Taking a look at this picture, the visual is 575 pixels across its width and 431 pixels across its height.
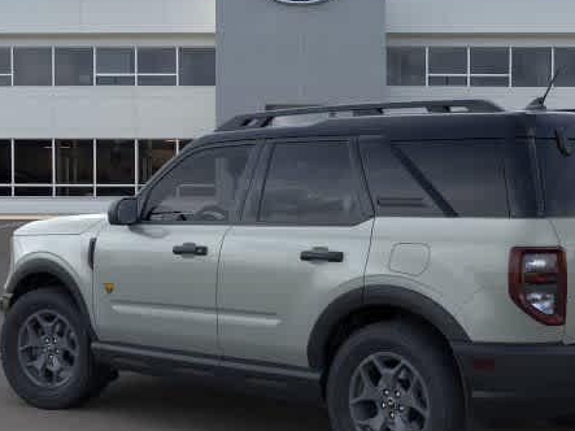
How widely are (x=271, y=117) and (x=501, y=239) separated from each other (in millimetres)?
1763

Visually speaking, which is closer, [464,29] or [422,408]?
[422,408]

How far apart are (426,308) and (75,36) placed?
28188 millimetres

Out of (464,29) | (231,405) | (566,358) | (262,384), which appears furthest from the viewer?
(464,29)

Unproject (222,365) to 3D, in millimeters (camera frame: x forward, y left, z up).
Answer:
(4838, 343, -803)

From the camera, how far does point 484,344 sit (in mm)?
3843

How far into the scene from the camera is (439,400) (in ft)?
13.0

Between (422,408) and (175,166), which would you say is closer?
(422,408)

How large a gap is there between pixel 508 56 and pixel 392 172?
1031 inches

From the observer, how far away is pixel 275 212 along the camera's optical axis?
4747 mm

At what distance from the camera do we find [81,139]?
30.3m

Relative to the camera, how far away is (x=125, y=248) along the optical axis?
211 inches

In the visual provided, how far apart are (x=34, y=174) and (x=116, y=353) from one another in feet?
86.4

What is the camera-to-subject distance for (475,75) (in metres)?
29.2

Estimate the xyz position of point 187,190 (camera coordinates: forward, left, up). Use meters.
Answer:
(5.26, 0.58, 0.15)

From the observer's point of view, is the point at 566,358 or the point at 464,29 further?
the point at 464,29

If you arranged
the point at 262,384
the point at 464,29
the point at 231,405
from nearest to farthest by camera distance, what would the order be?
the point at 262,384 → the point at 231,405 → the point at 464,29

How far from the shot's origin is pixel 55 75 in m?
30.5

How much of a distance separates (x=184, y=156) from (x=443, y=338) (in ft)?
6.61

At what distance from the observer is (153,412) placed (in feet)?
18.5

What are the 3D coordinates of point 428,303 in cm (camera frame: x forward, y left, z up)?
(400, -64, -40)

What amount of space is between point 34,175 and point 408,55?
1315 cm

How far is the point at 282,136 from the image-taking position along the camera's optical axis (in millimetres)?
4843
